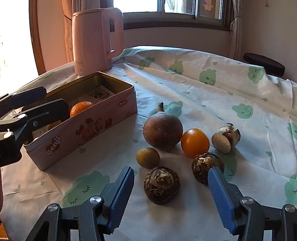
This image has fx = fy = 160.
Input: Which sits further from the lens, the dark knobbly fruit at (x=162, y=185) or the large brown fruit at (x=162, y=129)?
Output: the large brown fruit
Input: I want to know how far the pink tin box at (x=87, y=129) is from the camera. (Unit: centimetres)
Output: 21.4 cm
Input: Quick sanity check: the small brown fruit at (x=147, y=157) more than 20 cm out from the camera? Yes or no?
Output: no
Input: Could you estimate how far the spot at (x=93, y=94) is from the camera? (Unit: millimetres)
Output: 338 mm
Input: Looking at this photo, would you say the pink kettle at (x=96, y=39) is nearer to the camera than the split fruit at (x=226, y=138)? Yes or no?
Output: no
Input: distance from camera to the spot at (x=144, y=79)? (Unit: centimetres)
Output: 37.2 cm
